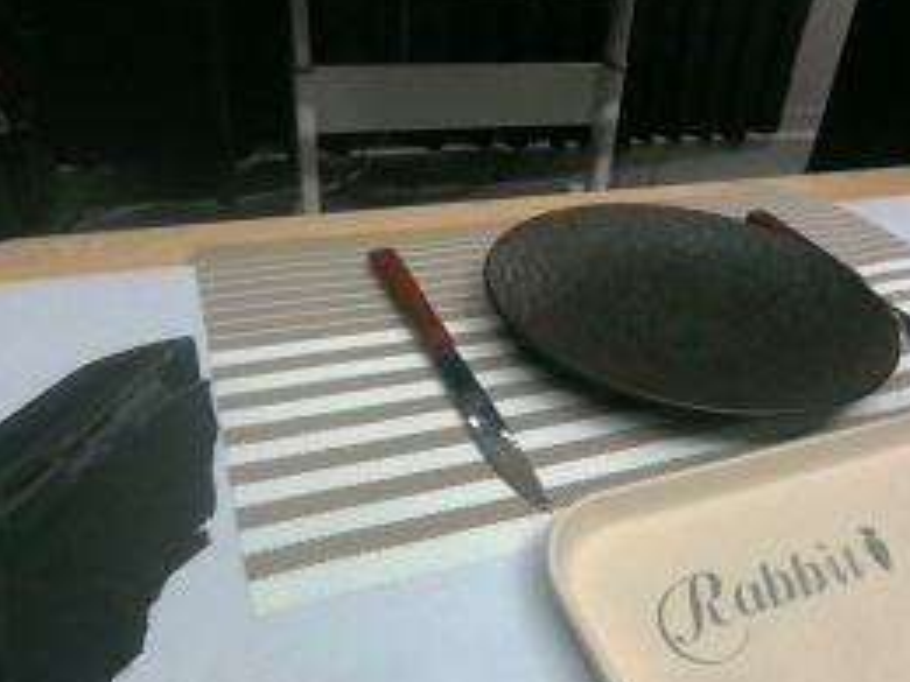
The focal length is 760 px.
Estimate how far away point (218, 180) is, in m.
1.68
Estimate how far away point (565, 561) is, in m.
0.26
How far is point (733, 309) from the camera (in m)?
0.41
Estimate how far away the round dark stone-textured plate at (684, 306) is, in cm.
36.7
